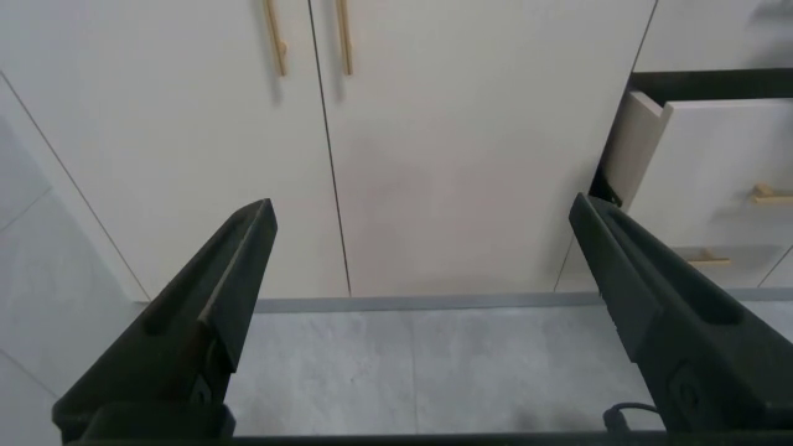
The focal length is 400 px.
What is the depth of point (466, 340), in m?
0.81
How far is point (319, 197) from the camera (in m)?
0.62
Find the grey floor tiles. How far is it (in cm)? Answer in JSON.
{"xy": [409, 371], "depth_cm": 76.5}
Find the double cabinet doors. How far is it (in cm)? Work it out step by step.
Position in the image: (471, 161)
Opposite edges: (55, 148), (601, 148)
Size in pixels = 601 - 55 = 546 px
Actual size ≈ 77.2 cm
Depth = focal length · actual size / size in pixels = 400 · 77.2 / 546 = 56.6 cm
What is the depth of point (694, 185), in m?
0.55
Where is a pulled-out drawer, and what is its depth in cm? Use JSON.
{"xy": [711, 156], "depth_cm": 51.6}
